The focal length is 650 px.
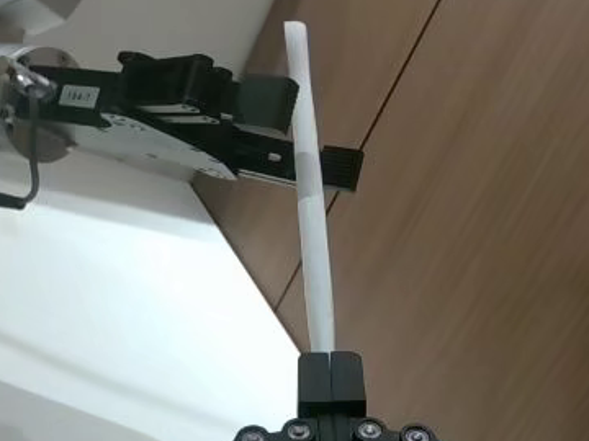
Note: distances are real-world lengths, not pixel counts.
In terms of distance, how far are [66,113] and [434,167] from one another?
0.41m

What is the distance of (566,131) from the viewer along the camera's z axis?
498mm

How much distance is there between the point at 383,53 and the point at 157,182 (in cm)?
40.4

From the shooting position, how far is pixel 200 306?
0.69 metres

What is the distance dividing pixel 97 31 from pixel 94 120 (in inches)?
25.82

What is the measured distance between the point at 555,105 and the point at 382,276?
23.2 centimetres

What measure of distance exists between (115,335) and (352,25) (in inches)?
17.38

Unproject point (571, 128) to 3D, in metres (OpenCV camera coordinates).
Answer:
(0.213, -0.071, 0.495)

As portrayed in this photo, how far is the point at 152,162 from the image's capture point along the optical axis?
3.137 ft

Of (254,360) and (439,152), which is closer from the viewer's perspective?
(439,152)

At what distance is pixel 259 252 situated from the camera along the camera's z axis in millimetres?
818

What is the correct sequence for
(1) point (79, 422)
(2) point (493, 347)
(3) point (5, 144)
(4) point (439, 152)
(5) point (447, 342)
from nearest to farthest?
(3) point (5, 144) < (1) point (79, 422) < (2) point (493, 347) < (5) point (447, 342) < (4) point (439, 152)

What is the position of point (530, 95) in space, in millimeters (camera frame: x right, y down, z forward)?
(195, -103, 531)

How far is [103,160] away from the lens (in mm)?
926

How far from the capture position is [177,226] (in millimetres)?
843

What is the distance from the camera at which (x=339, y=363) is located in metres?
0.17

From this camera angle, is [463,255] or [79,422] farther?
[463,255]

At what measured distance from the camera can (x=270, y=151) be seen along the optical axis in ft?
0.95

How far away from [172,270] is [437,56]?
368mm

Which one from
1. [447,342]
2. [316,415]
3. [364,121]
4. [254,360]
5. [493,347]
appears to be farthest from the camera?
[364,121]

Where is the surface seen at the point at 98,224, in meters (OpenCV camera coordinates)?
(-0.227, 0.005, 0.743)

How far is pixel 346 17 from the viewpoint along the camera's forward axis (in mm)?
769
